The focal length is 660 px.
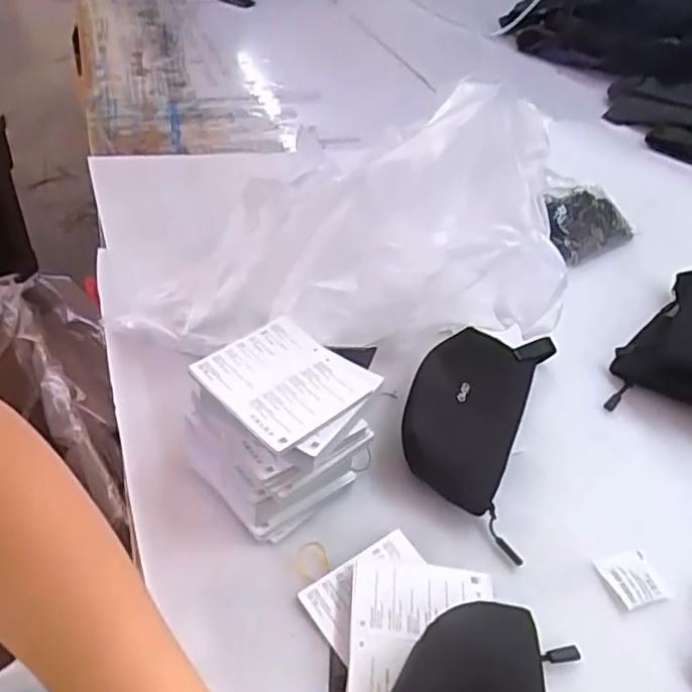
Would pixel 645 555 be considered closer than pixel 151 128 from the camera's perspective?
Yes

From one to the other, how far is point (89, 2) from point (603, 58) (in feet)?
3.743

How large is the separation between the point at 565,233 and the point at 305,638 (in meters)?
0.564

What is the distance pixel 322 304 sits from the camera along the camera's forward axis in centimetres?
55.3

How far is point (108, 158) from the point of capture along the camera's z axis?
903 mm

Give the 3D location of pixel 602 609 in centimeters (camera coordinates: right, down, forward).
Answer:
(17.9, 18.4, 45.8)

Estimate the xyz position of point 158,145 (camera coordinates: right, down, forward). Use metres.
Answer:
(-0.280, -0.299, 0.979)

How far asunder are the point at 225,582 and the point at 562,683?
0.229 m

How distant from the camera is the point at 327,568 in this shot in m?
0.461

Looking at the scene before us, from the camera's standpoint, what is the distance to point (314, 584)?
17.57 inches

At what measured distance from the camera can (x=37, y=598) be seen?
295mm

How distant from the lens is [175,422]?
1.816 feet

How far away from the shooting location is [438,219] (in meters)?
0.572

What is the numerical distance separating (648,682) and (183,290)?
0.484 meters

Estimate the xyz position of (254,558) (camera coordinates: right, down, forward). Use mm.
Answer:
(-65, 151, 466)

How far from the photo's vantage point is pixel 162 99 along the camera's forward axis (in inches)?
43.94

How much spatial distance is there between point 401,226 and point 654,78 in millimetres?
907

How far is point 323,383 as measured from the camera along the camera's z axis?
467 mm

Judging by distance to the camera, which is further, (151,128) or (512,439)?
(151,128)

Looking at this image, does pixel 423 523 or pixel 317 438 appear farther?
pixel 423 523

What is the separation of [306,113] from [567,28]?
566 mm

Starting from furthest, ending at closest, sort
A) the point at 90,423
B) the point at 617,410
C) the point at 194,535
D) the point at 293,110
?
1. the point at 293,110
2. the point at 90,423
3. the point at 617,410
4. the point at 194,535

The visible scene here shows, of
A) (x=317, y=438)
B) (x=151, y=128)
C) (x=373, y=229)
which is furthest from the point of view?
(x=151, y=128)
